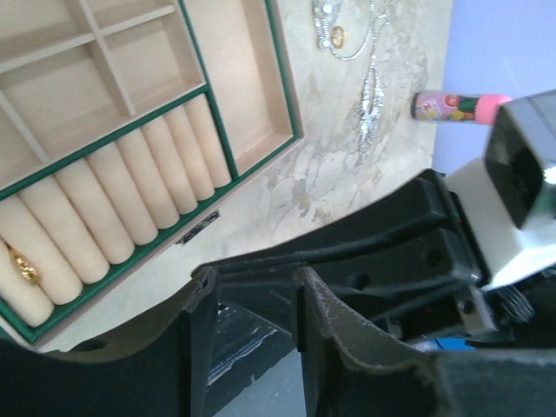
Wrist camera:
[request] What is the depth value of the surface at (102, 309)? (in centimetres)
[reply] That's 26.5 cm.
[request] Measure the surface at (286, 198) to the surface at (286, 383), straight line. (in centimetres)
[reply] They're about 24.2 cm apart.
[request] Tell me if the surface at (536, 99) is farther away than the surface at (285, 169). (Y/N)
[reply] N
[request] Of the surface at (46, 308) and the surface at (367, 105), which has the smaller depth?
[reply] The surface at (46, 308), it seems.
[request] Am I right that the surface at (286, 198) is closer to the camera than the surface at (286, 383), or not? (Y/N)
[reply] Y
[request] How far apart, point to point, are the surface at (367, 105) and the surface at (46, 308)? (in centimetres)
[reply] It comes to 41.6 cm.
